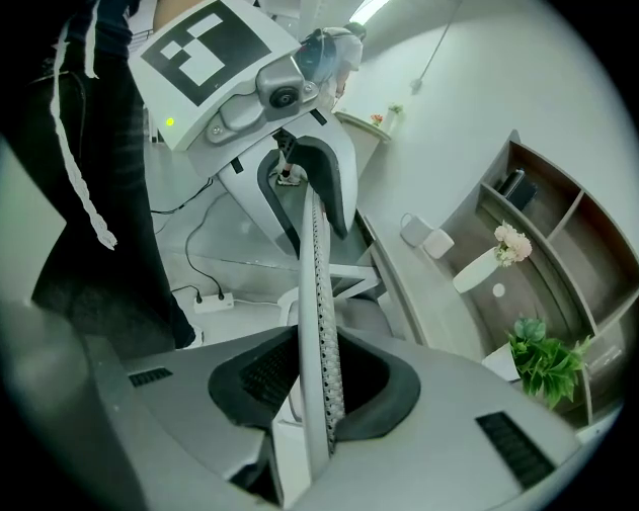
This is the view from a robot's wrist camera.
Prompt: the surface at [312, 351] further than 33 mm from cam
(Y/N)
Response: Y.

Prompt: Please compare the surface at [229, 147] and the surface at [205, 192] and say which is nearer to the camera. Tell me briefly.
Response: The surface at [229, 147] is in front.

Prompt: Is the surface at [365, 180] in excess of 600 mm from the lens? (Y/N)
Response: Y.

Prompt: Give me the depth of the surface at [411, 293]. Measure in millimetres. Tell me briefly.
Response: 331 mm or so.

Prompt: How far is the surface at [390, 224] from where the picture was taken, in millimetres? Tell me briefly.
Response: Depth: 554 mm.

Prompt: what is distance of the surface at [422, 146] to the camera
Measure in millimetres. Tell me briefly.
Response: The surface at [422, 146] sits about 752 mm away.

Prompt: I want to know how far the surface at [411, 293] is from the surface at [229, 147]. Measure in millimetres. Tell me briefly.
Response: Around 413 mm.

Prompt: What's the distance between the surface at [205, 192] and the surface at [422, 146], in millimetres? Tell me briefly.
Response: ~1522 mm

